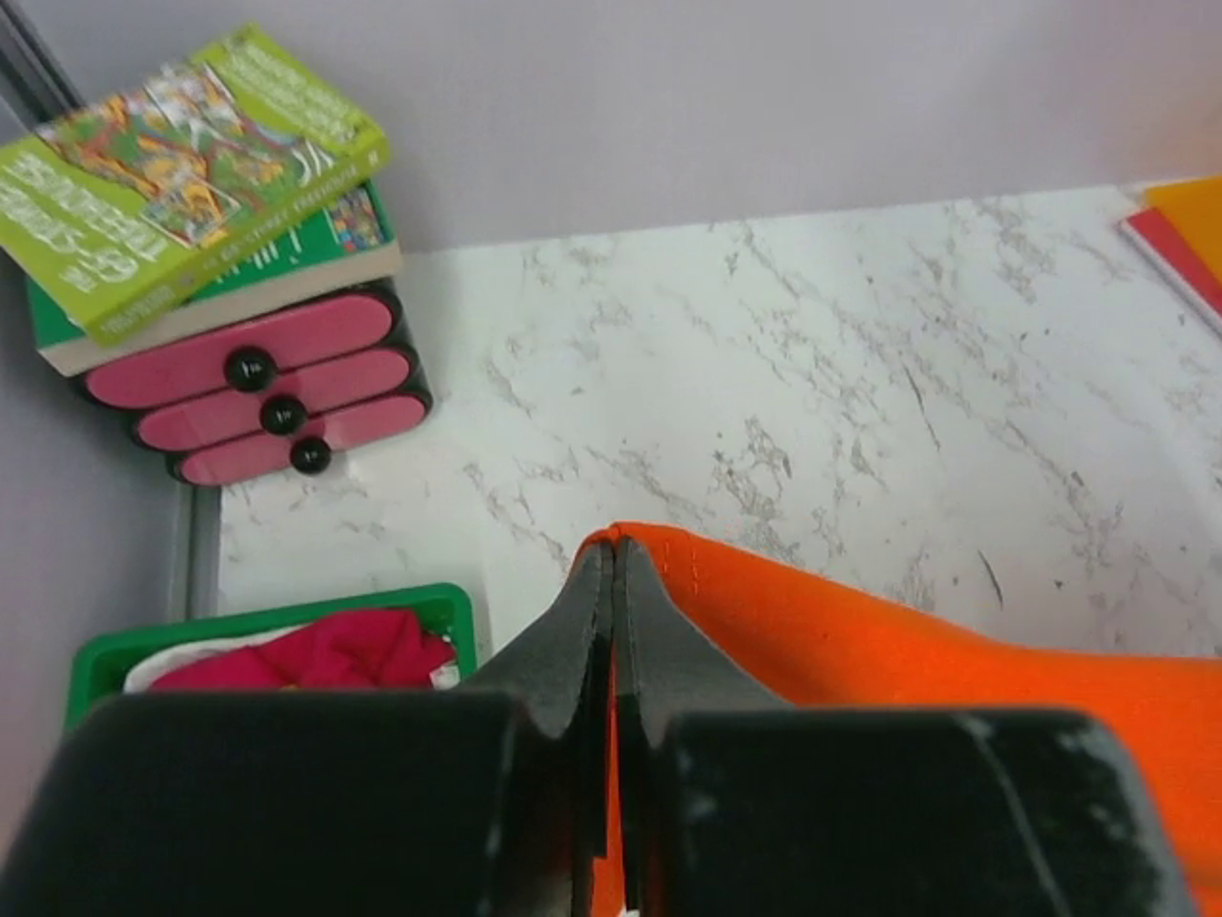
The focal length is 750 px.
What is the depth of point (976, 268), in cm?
72.4
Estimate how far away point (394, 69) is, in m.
0.530
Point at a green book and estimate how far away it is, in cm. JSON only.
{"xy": [138, 195], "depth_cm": 41.0}
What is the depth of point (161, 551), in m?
0.564
